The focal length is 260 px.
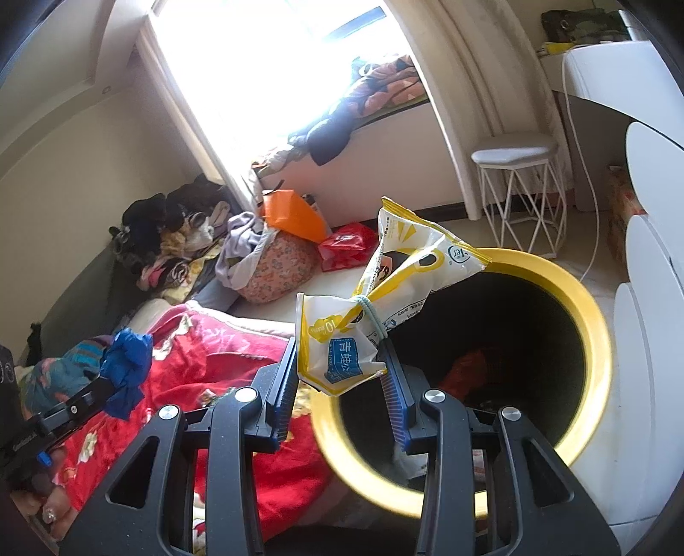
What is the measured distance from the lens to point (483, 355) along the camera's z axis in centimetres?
33.1

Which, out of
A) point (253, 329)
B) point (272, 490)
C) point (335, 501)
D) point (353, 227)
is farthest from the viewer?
point (353, 227)

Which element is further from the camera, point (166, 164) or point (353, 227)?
point (166, 164)

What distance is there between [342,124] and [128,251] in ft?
5.450

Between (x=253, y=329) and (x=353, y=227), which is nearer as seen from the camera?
(x=253, y=329)

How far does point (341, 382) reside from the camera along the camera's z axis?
0.105m

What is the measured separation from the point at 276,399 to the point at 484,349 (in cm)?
33.5

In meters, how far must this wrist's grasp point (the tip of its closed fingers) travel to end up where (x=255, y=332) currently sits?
0.342

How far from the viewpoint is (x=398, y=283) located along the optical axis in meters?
0.115

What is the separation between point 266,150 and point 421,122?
125.1 centimetres

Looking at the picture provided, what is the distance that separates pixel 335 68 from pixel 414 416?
6.456ft

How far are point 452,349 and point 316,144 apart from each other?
4.454 ft

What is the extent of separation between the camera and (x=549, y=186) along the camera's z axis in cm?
70.9

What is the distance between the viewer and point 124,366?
0.430ft

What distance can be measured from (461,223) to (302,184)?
103.5 centimetres

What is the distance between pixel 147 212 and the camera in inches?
56.86

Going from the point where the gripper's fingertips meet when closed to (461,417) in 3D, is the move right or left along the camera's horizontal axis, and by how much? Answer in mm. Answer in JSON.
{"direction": "right", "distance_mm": 36}

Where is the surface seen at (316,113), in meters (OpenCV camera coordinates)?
(-0.134, -0.957, 1.282)

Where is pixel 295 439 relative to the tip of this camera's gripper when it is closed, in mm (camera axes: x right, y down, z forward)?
(-48, 127, 103)

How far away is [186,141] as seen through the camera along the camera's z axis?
1.579 metres

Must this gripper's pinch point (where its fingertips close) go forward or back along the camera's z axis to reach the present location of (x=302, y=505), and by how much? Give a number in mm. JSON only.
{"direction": "forward", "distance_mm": 45}

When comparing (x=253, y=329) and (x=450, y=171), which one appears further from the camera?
(x=450, y=171)

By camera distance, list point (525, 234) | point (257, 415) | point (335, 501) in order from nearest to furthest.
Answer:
point (257, 415) → point (335, 501) → point (525, 234)

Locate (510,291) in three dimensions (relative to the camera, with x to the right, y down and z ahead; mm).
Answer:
(187, 11, 245)

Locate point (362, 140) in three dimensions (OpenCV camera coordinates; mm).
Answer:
(117, -748, 1258)

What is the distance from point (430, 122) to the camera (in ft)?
3.340

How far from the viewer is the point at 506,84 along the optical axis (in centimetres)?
65.3
